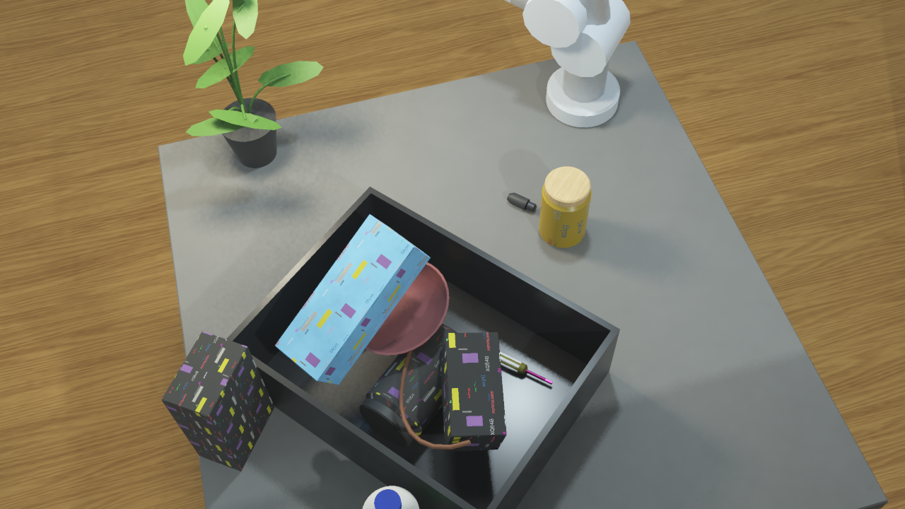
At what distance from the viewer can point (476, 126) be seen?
59.86 inches

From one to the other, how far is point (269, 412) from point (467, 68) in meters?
1.442

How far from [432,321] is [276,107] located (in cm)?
135.8

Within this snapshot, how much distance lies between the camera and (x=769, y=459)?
119.8 cm

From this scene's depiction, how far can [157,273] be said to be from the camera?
7.005 feet

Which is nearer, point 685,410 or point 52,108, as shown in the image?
point 685,410

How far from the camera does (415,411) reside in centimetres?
116.4

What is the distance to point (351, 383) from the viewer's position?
1269 millimetres

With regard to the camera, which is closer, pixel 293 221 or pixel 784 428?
pixel 784 428

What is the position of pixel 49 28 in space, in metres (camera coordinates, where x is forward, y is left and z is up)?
(2.592, 1.117, 0.627)

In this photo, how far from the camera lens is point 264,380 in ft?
3.892

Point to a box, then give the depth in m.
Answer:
[472, 391], 1.101 m

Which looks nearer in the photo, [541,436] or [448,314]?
[541,436]

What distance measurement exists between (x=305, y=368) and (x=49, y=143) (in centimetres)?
154.5

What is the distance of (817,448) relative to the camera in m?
1.204

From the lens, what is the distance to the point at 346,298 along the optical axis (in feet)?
3.733

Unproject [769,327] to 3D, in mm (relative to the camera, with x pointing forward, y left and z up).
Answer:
(1303, -442, -102)

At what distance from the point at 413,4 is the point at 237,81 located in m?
1.334
